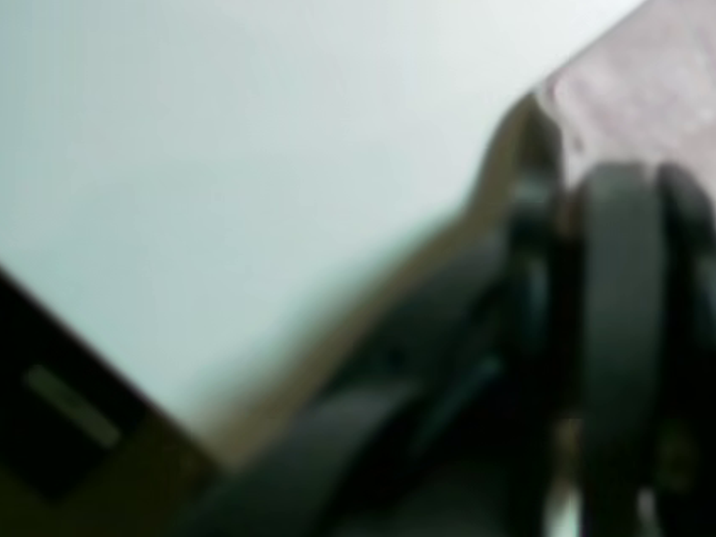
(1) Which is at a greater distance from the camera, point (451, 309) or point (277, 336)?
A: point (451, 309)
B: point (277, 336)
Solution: B
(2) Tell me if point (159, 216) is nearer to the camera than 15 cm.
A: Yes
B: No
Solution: A
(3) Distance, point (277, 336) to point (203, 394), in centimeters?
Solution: 1.1 cm.
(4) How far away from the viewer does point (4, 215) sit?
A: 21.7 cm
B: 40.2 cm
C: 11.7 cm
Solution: C
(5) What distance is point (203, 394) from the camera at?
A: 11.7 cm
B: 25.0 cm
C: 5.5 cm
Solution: A
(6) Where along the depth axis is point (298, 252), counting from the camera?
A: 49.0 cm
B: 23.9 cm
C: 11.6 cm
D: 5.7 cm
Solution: C
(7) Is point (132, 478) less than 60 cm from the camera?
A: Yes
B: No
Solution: B
